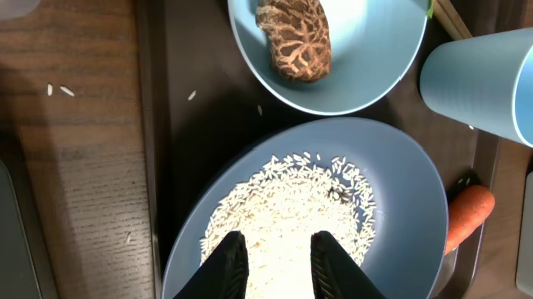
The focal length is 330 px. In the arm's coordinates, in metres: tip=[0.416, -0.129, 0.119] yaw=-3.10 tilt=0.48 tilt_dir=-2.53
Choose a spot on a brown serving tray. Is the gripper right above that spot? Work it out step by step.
Brown serving tray: at (202, 130)
Spot straight below the gripper: (200, 148)
Gap right in the picture ~ 0.001 m
Gap up in the picture ~ 0.011 m
Picture right, in the arm's axes = (cos(yaw), sin(yaw)) = (cos(-3.10), sin(-3.10)) = (-0.999, -0.042)
Picture up, in the arm's axes = (-sin(yaw), cos(yaw)) = (0.042, -0.999)
Move = gap right * picture right + gap up * picture up = 0.001 * (-0.999, -0.042) + 0.011 * (0.042, -0.999) = (-0.001, -0.011) m
Goal = tip + move = (0.416, -0.129) + (-0.001, -0.011) = (0.415, -0.140) m
Distance to move = sqrt((-0.001)**2 + (-0.011)**2) = 0.011 m
Lined up (within 0.02 m)? 0.011 < 0.02, so yes
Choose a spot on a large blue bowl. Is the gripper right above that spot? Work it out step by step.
Large blue bowl: at (403, 260)
Spot straight below the gripper: (200, 148)
Gap right in the picture ~ 0.152 m
Gap up in the picture ~ -0.100 m
Picture right, in the arm's axes = (cos(yaw), sin(yaw)) = (cos(-3.10), sin(-3.10)) = (-0.999, -0.042)
Picture up, in the arm's axes = (-sin(yaw), cos(yaw)) = (0.042, -0.999)
Move = gap right * picture right + gap up * picture up = 0.152 * (-0.999, -0.042) + (-0.100) * (0.042, -0.999) = (-0.156, 0.094) m
Goal = tip + move = (0.416, -0.129) + (-0.156, 0.094) = (0.260, -0.035) m
Distance to move = sqrt((-0.156)**2 + 0.094**2) = 0.182 m
Lined up (within 0.02 m)? 0.182 >= 0.02, so no
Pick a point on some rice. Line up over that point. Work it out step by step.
Rice: at (300, 198)
Spot straight below the gripper: (200, 148)
Gap right in the picture ~ 0.070 m
Gap up in the picture ~ -0.043 m
Picture right, in the arm's axes = (cos(yaw), sin(yaw)) = (cos(-3.10), sin(-3.10)) = (-0.999, -0.042)
Picture up, in the arm's axes = (-sin(yaw), cos(yaw)) = (0.042, -0.999)
Move = gap right * picture right + gap up * picture up = 0.070 * (-0.999, -0.042) + (-0.043) * (0.042, -0.999) = (-0.072, 0.040) m
Goal = tip + move = (0.416, -0.129) + (-0.072, 0.040) = (0.344, -0.089) m
Distance to move = sqrt((-0.072)**2 + 0.040**2) = 0.082 m
Lined up already (within 0.02 m)? 0.082 >= 0.02, so no
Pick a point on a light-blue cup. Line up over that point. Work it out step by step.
Light-blue cup: at (505, 80)
Spot straight below the gripper: (200, 148)
Gap right in the picture ~ 0.159 m
Gap up in the picture ~ 0.045 m
Picture right, in the arm's axes = (cos(yaw), sin(yaw)) = (cos(-3.10), sin(-3.10)) = (-0.999, -0.042)
Picture up, in the arm's axes = (-sin(yaw), cos(yaw)) = (0.042, -0.999)
Move = gap right * picture right + gap up * picture up = 0.159 * (-0.999, -0.042) + 0.045 * (0.042, -0.999) = (-0.157, -0.052) m
Goal = tip + move = (0.416, -0.129) + (-0.157, -0.052) = (0.259, -0.181) m
Distance to move = sqrt((-0.157)**2 + (-0.052)**2) = 0.165 m
Lined up already (within 0.02 m)? 0.165 >= 0.02, so no
